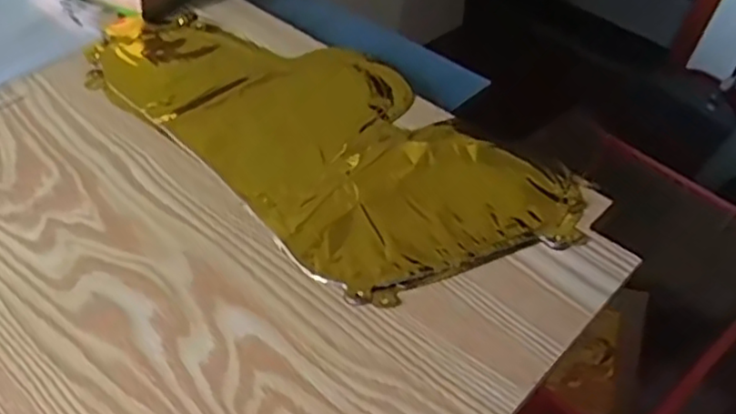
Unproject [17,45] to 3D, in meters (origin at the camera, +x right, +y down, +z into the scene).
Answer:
(-0.329, -0.152, 0.602)

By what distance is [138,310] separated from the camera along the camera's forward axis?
0.41 meters

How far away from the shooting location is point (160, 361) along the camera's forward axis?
0.38 m

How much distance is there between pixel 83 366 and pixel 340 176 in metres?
0.23

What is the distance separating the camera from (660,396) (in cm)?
92.7

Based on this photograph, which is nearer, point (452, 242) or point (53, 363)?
point (53, 363)

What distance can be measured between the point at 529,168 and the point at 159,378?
0.33 metres

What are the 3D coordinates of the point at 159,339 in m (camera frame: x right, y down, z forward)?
(-0.126, 0.081, 0.393)

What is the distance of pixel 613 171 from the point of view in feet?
3.47

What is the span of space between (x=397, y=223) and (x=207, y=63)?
26.2cm

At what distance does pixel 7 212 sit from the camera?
0.45 meters

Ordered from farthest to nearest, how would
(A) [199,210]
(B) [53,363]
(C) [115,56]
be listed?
(C) [115,56], (A) [199,210], (B) [53,363]

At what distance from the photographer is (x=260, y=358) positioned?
1.288ft

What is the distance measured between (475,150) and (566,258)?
11.8 cm

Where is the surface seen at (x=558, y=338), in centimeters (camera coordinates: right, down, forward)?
(11.9, 8.2, 42.8)

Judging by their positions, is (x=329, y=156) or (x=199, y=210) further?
(x=329, y=156)

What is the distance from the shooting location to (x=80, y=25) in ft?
2.10

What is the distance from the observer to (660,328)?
2.879 ft

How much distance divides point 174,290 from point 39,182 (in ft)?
0.50

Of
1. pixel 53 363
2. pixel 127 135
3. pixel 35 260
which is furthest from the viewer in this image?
pixel 127 135

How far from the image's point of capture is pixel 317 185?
1.650 feet

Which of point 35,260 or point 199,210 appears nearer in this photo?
point 35,260

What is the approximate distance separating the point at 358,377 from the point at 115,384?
0.14 metres
